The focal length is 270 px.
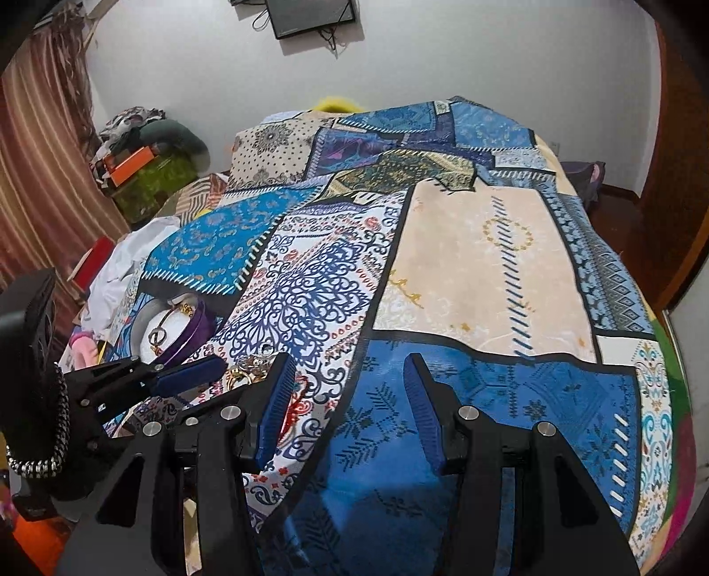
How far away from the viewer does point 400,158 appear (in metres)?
0.420

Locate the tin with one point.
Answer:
[177, 328]

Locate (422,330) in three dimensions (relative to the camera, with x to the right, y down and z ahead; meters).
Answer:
(0.046, 0.022, 0.159)

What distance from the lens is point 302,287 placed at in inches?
7.98

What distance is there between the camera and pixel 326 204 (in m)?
0.332

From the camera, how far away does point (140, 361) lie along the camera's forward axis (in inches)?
6.06

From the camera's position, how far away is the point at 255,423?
2.90 inches

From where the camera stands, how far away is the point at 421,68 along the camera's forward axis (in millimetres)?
956

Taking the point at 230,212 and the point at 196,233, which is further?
the point at 230,212

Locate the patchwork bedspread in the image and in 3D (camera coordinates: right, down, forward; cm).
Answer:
(465, 266), at (9.8, -2.2, 20.6)

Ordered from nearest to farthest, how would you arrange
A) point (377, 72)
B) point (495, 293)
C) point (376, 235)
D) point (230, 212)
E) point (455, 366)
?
point (455, 366), point (495, 293), point (376, 235), point (230, 212), point (377, 72)

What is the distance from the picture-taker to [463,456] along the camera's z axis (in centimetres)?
6.1

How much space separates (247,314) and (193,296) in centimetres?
9.5

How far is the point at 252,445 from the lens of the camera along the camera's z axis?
0.219 feet

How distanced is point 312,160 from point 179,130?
1.276 meters

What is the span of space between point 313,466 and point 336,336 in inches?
3.32

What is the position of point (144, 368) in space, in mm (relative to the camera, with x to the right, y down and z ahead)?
(-139, 52, 146)

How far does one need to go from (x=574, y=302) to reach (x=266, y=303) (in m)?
0.244

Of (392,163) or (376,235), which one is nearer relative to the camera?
(376,235)
